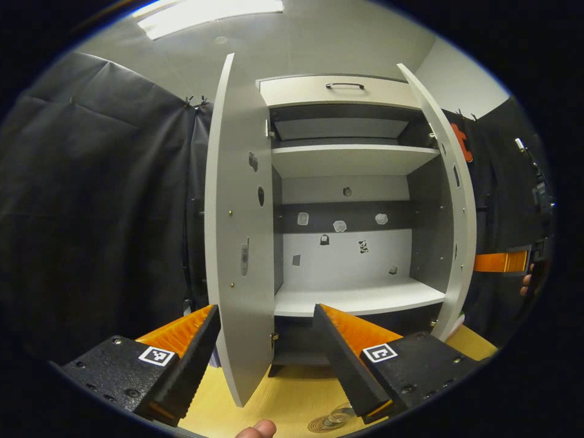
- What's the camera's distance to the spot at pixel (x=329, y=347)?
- Approximately 0.096 m
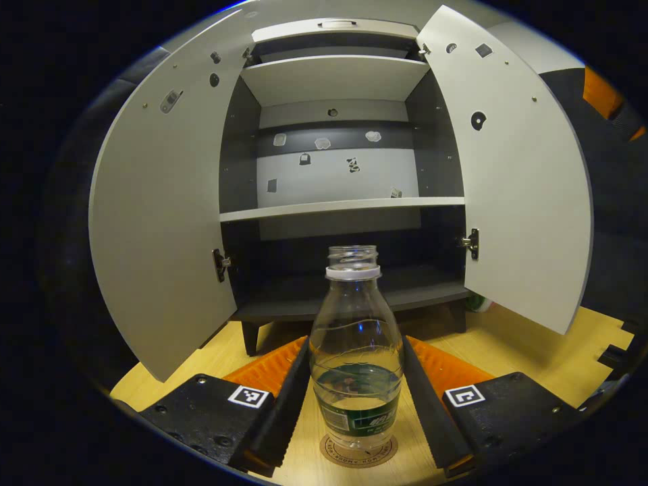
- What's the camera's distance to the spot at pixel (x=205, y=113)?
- Approximately 0.251 m
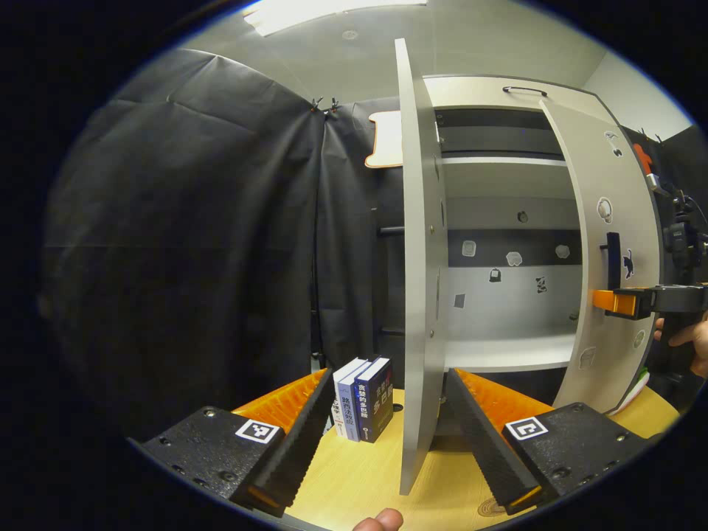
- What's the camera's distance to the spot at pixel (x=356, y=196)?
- Approximately 0.757 m
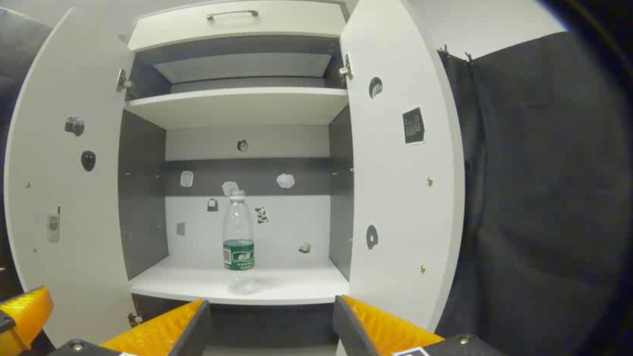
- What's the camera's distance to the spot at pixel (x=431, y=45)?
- Approximately 0.200 m
